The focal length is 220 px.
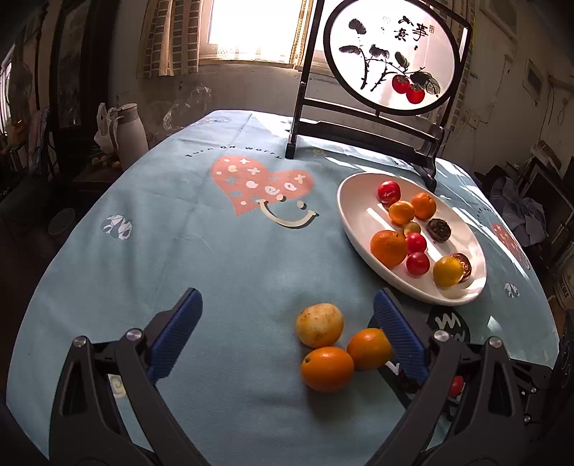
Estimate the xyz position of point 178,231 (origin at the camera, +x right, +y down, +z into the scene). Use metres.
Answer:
(-0.119, 0.004, 0.220)

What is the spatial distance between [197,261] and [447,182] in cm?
62.0

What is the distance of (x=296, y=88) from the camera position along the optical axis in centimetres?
90.3

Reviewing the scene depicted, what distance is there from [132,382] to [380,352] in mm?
162

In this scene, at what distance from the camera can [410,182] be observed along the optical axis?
35.5 cm

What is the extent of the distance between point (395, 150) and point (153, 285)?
0.532 m

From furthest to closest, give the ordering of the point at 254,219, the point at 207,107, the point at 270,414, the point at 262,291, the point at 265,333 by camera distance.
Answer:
the point at 207,107
the point at 254,219
the point at 262,291
the point at 265,333
the point at 270,414

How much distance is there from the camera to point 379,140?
449 millimetres

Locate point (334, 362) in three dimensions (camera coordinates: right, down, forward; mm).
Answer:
(33, 93, 129)

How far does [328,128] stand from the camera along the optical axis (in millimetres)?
439

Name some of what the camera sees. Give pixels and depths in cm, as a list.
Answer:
- white jug [131, 133]: 63.1 cm
- blue printed cloth [179, 233]: 21.8 cm
- black-framed round painted screen [391, 57]: 31.5 cm

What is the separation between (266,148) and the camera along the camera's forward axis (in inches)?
16.29

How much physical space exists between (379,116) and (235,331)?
18.75 inches

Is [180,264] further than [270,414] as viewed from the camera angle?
Yes

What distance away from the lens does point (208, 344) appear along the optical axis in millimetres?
150

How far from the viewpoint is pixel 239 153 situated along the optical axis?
369 mm

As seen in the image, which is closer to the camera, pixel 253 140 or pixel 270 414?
pixel 270 414

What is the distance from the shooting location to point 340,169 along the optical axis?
383 millimetres
